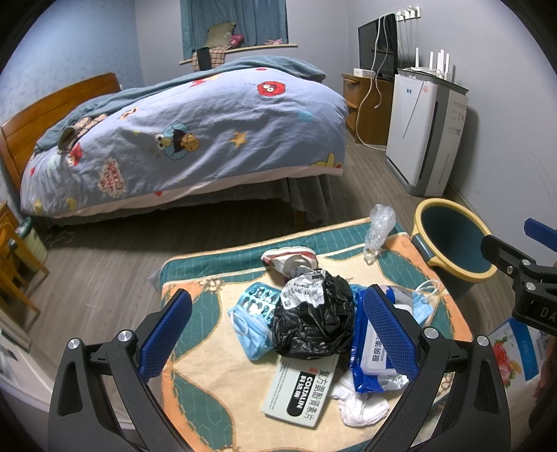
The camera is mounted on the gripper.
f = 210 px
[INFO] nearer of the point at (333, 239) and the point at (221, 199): The point at (333, 239)
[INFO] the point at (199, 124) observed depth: 52 centimetres
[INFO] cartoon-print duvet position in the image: (195, 139)
